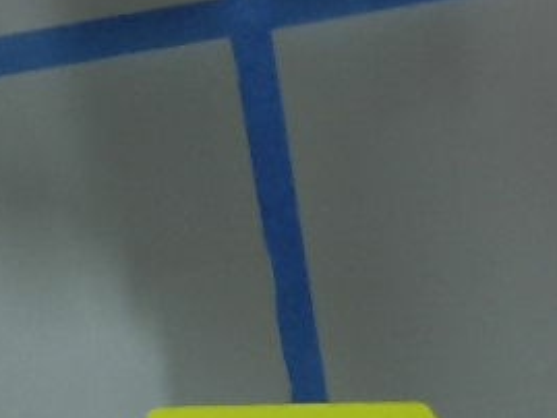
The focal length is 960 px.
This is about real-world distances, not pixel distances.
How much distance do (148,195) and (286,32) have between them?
54mm

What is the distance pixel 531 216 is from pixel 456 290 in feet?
0.089

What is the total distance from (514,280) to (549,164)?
0.031m

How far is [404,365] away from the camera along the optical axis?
0.842 feet

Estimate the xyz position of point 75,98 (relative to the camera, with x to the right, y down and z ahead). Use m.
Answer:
(-0.051, -0.028, 0.241)

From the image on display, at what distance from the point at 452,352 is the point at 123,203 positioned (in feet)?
0.313

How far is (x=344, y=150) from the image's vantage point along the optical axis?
24.8cm

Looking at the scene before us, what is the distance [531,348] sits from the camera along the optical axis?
0.259 meters

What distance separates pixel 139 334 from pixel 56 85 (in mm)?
68

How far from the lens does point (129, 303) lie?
249 millimetres

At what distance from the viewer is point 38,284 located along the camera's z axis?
0.247 metres

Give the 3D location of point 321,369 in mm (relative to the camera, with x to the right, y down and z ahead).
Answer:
(11, 43, 255)

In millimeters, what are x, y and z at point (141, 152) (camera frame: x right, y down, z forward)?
(-35, -15, 244)

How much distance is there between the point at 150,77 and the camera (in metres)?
0.242

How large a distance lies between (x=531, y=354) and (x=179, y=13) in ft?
0.422

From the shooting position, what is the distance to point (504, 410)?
261mm

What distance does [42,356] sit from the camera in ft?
0.817

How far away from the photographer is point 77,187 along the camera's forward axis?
24.4cm
